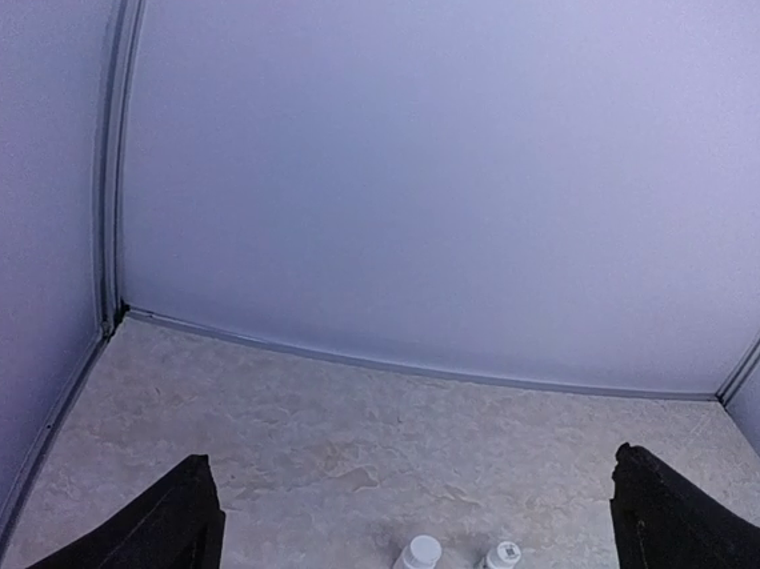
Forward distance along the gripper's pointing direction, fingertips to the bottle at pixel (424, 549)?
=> Around 14.2cm
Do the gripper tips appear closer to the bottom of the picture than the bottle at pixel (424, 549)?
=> No
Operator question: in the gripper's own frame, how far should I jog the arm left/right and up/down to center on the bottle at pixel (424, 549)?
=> 1.3cm to the right, 30.6cm down
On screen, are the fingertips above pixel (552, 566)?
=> Yes
